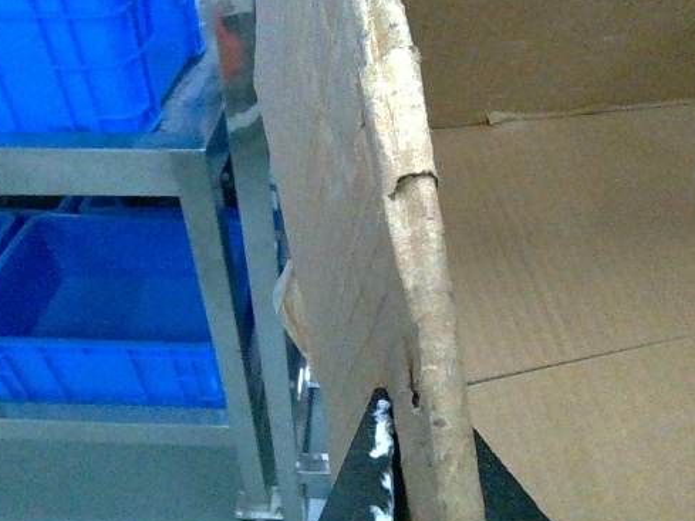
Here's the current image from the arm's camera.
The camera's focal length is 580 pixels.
cardboard box (x, y) ... (599, 295)
the surface at (628, 470) depth beyond the surface at (353, 171) ... 157mm
